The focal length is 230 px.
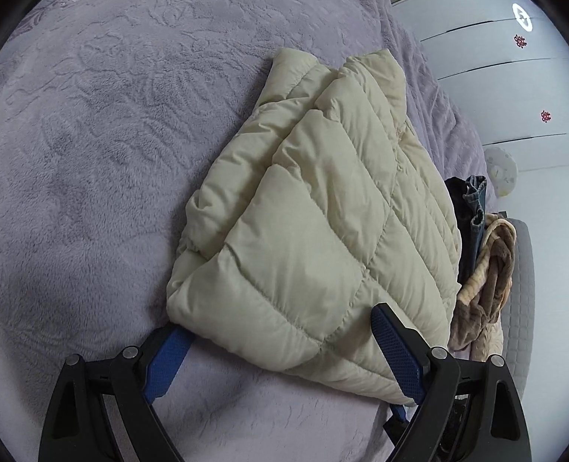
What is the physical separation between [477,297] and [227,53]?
2.285 ft

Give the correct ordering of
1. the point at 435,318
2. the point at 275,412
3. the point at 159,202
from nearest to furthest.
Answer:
the point at 159,202
the point at 275,412
the point at 435,318

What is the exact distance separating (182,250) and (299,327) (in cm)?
6.2

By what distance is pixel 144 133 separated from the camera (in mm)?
90

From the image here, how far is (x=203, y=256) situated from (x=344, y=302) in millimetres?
68

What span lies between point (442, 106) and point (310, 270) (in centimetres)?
87.5

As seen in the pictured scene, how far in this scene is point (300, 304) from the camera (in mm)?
92

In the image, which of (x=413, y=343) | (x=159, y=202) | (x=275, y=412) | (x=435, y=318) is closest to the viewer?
(x=413, y=343)

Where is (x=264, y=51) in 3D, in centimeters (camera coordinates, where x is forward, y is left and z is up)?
(14.4, 1.6, 14.7)

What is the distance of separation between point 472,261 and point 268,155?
587 millimetres

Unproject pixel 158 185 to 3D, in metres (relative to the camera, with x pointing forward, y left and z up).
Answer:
(0.095, 0.059, 0.022)

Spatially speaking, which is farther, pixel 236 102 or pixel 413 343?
pixel 236 102

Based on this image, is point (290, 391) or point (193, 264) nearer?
point (193, 264)

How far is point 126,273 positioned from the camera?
83 millimetres

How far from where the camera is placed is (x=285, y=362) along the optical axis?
0.095m

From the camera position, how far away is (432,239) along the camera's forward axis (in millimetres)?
145

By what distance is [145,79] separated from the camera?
88 mm

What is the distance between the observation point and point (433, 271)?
14.6 cm

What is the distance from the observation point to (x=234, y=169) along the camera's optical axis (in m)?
0.099

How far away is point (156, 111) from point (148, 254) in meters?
0.073

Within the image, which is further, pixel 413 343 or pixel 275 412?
pixel 275 412

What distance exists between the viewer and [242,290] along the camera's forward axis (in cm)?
8.0

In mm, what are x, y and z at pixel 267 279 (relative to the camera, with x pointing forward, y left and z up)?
(85, 6, -18)
